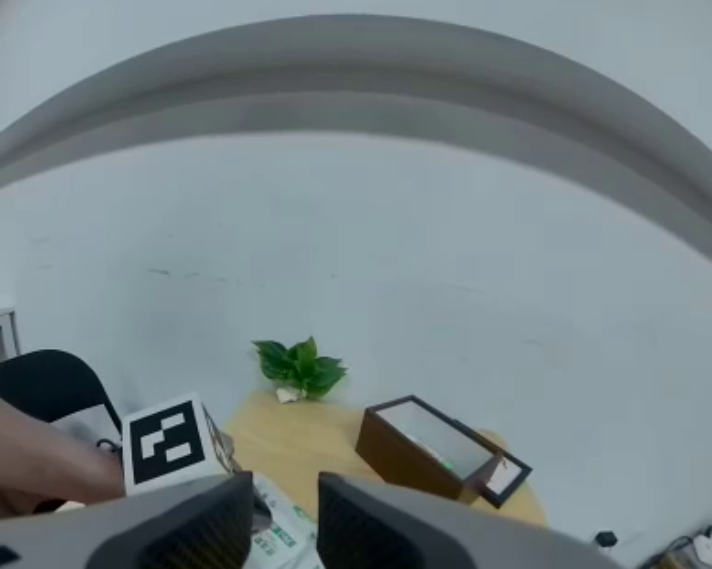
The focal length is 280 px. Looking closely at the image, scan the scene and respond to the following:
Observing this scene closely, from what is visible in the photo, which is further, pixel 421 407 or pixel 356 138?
pixel 356 138

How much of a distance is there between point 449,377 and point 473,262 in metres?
0.25

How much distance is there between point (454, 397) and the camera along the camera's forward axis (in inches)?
23.94

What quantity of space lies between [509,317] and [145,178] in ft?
3.20

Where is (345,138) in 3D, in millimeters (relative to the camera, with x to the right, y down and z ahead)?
(-13, -317, 588)

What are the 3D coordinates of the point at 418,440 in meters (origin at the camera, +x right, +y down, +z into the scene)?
(0.130, 0.286, 0.478)

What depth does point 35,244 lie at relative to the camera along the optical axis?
668 mm

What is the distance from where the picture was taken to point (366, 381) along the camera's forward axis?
2.027ft

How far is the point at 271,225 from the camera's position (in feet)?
2.00

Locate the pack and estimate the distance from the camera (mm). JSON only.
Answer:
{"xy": [286, 564], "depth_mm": 187}

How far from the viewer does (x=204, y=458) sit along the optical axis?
0.422ft

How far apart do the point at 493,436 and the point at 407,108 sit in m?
0.75

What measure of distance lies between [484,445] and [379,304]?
337mm

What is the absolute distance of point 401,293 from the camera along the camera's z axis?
23.66 inches

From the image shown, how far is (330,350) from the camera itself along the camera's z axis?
619 millimetres

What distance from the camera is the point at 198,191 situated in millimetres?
614

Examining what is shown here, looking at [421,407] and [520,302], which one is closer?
[421,407]

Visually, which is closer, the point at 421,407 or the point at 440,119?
the point at 421,407
